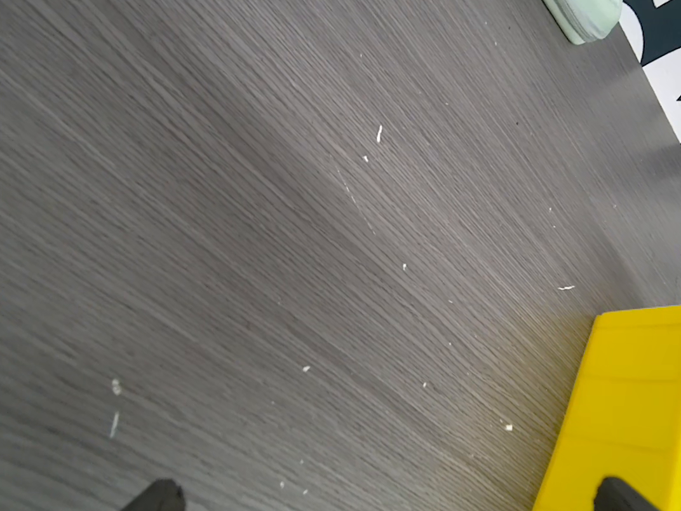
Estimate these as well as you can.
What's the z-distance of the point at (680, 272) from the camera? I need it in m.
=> Its depth is about 0.45 metres.
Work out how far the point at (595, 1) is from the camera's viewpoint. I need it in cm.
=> Estimated at 34 centimetres.
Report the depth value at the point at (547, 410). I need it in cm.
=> The point at (547, 410) sits about 27 centimetres away.
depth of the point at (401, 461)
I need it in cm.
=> Depth: 20 centimetres.
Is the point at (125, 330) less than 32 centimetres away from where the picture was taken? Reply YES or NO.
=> YES
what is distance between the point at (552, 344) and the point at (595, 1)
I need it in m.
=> approx 0.27 metres
